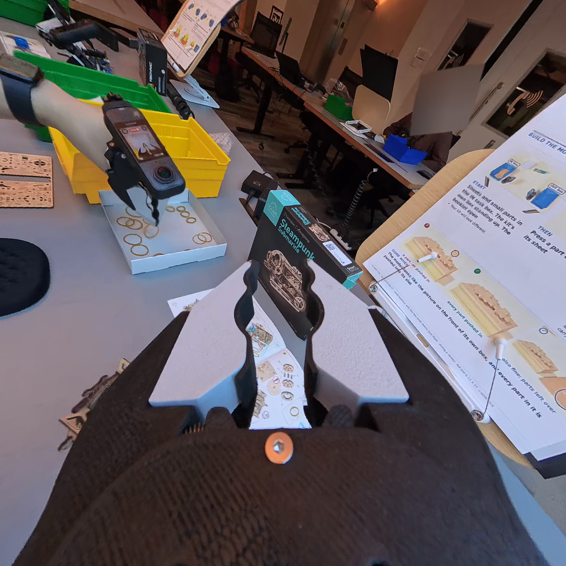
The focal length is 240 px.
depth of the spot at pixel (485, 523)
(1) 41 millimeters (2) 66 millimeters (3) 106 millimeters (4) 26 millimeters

1

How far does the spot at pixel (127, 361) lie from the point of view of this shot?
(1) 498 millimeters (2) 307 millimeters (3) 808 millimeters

2

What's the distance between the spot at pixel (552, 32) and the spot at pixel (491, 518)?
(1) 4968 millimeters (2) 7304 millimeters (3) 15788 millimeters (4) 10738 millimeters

1

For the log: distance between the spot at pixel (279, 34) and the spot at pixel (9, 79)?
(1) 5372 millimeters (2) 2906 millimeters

1

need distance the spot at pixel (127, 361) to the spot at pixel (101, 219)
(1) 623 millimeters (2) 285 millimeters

2

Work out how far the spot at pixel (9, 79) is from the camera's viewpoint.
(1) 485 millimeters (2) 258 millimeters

2

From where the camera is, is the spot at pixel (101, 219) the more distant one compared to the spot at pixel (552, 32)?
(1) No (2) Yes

1

